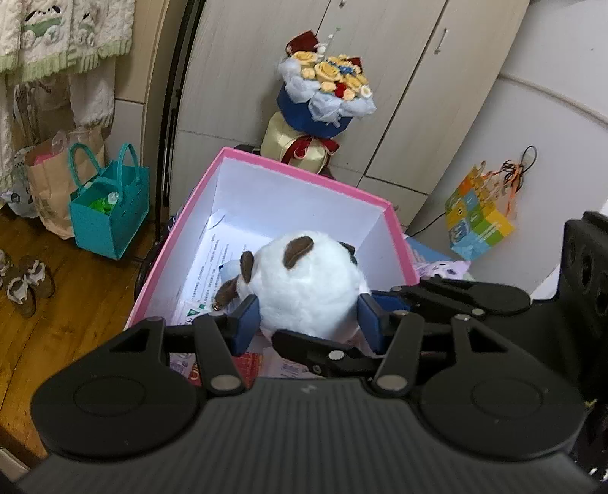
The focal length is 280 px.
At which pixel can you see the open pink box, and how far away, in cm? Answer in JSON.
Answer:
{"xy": [304, 176], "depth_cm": 31.3}

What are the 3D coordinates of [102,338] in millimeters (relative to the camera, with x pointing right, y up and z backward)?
(-694, -351, -732)

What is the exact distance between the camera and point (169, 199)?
1058 millimetres

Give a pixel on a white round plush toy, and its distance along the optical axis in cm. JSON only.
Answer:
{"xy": [307, 288], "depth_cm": 14.4}

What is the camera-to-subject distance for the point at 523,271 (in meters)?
0.65

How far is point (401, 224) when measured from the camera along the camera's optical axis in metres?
1.29

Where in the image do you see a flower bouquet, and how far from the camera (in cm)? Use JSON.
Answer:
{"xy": [322, 83], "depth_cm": 58.5}

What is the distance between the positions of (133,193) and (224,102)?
422 millimetres

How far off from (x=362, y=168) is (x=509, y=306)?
0.98 m

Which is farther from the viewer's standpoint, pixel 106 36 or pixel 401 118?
pixel 401 118

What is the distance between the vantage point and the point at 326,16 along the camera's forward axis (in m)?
0.67

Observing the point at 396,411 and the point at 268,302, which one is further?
the point at 268,302

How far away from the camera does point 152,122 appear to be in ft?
3.14

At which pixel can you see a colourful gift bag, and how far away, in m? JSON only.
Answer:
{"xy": [479, 217], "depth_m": 0.740}

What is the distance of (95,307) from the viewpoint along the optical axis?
2.582 feet

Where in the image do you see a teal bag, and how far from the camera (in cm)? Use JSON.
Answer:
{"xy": [110, 212], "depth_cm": 67.1}

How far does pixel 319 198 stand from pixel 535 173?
79.6 cm

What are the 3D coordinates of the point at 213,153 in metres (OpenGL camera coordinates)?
(-0.329, 0.286, -0.939)

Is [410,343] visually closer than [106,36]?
Yes

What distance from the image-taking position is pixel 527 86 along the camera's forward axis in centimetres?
70.2

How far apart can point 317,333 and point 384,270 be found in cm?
17.4

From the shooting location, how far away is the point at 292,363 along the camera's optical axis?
23.1cm
